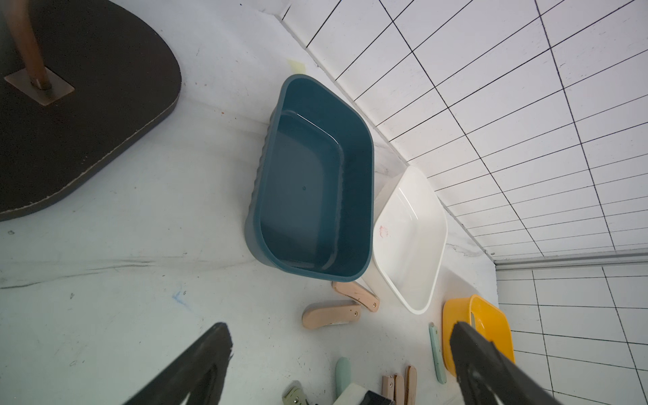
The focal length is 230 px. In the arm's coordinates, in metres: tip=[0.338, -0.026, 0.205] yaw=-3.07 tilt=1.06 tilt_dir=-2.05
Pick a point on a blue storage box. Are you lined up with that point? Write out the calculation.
Blue storage box: at (309, 222)
Going straight down, the gripper lands at: (206, 311)
Offset right in the image ≈ 0.115 m
Offset up in the image ≈ 0.105 m
Image right, in the arm's axes = (cos(yaw), sin(yaw)) = (cos(-3.07), sin(-3.07)) = (-0.997, -0.072)
Image up, in the arm's axes = (-sin(yaw), cos(yaw)) = (0.072, -0.997)
Move = offset right * image right + offset up * image up = 0.115 * (-0.997, -0.072) + 0.105 * (0.072, -0.997) = (-0.107, -0.113) m
New position = tip + move = (0.338, -0.026) + (-0.107, -0.113) = (0.231, -0.139) m
Distance to move = sqrt((-0.107)^2 + (-0.113)^2) = 0.156 m
Lined up (within 0.02 m)? 0.156 >= 0.02, so no
